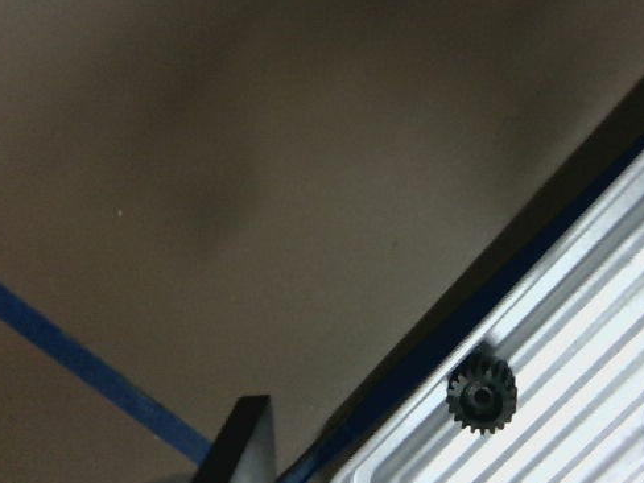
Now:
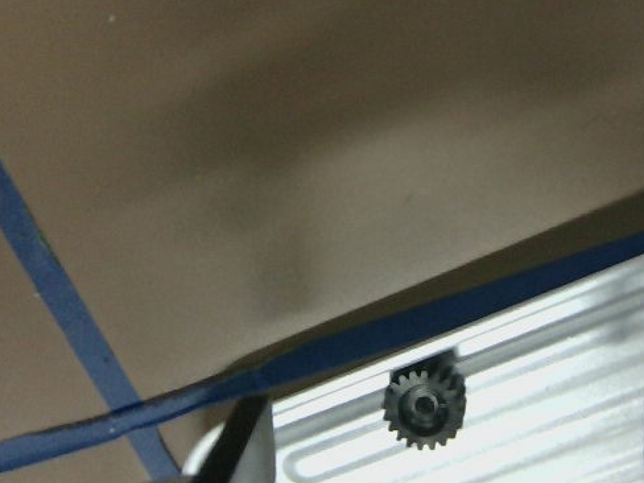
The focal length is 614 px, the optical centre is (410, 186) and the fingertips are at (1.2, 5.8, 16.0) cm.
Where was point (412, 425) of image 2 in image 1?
[478, 416]
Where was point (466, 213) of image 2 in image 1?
[444, 235]
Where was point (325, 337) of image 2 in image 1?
[385, 376]
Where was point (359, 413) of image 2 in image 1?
[439, 424]
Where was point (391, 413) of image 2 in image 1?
[458, 414]
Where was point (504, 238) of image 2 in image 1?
[484, 239]
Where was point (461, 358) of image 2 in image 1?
[496, 346]
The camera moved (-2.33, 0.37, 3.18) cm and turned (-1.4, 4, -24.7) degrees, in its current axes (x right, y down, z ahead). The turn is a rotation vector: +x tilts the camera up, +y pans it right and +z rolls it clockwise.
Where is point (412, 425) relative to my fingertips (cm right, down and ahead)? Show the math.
In image 1: (478, 416)
Lens distortion: small
Corrected for the turn = (478, 416) rotated by (1.4, -4, 24.7) degrees = (338, 398)
Shift in x = 338 - 412 = -74 px
Pixels from centre = 338 - 410 = -72 px
Depth = (focal length * move right - pixels from centre * move ahead) / shift = (614 * (-2.33) - (-72) * 3.18) / (-74) = (-1430.62 - (-228.96)) / (-74) = -1201.66 / (-74) = 16.2 cm
Right of the camera = (x - centre x) * depth / focal length = (412 - 410) * 16.2 / 614 = 0.1 cm
Down from the camera = (y - centre y) * depth / focal length = (425 - 186) * 16.2 / 614 = 6.3 cm
Offset = (right, down, depth) - fingertips = (0.1, 6.3, 16.2) - (1.2, 5.8, 16.0) = (-1.1, 0.5, 0.2) cm
Between the fingers? yes
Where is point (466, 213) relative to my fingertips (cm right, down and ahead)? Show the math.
In image 1: (444, 235)
Lens distortion: small
Corrected for the turn = (444, 235) rotated by (1.4, -4, 24.7) degrees = (382, 221)
Shift in x = 382 - 466 = -84 px
Pixels from centre = 382 - 410 = -28 px
Depth = (focal length * move right - pixels from centre * move ahead) / shift = (614 * (-2.33) - (-28) * 3.18) / (-84) = (-1430.62 - (-89.04)) / (-84) = -1341.58 / (-84) = 16.0 cm
Right of the camera = (x - centre x) * depth / focal length = (466 - 410) * 16.0 / 614 = 1.5 cm
Down from the camera = (y - centre y) * depth / focal length = (213 - 186) * 16.0 / 614 = 0.7 cm
Offset = (right, down, depth) - fingertips = (1.5, 0.7, 16.0) - (1.2, 5.8, 16.0) = (0.3, -5.1, 0.0) cm
Between the fingers? no
